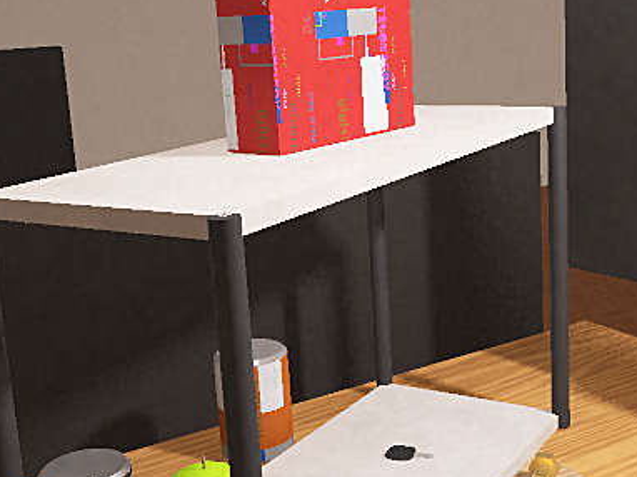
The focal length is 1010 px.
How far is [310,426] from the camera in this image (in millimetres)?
1105

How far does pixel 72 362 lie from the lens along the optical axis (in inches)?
44.69

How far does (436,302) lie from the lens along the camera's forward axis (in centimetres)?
137.4

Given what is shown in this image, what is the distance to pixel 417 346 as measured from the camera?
1371mm

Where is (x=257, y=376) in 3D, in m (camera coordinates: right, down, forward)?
(-0.059, 0.134, 0.998)

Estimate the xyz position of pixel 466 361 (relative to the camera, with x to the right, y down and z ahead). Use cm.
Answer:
(18.4, 15.3, 126.3)

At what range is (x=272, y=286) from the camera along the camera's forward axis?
4.079ft

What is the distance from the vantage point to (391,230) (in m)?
1.317

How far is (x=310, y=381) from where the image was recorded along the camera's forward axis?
4.247ft

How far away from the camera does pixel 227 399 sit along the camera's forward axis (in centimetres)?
58.2

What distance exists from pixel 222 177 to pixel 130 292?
1.630 ft

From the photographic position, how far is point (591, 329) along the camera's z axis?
134.4 centimetres

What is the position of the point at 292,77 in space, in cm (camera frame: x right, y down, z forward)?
(-2.0, -12.2, 76.9)
